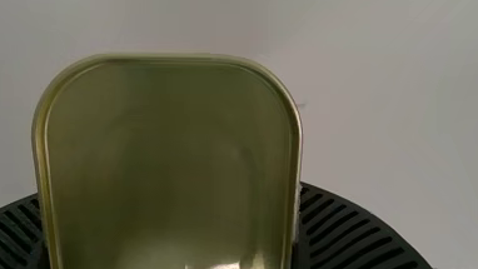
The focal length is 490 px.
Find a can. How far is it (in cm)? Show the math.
Location: (167, 155)
Edge pixels: (49, 251), (290, 251)
Size in pixels = 290 - 49 = 241 px
Real size: about 5.2 cm
Distance from the camera = focal length * real size / size in pixels = 490 * 5.2 / 241 = 10.6 cm
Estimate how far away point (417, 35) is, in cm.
26.2
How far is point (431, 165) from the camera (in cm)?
26.6
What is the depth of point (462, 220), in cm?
27.0
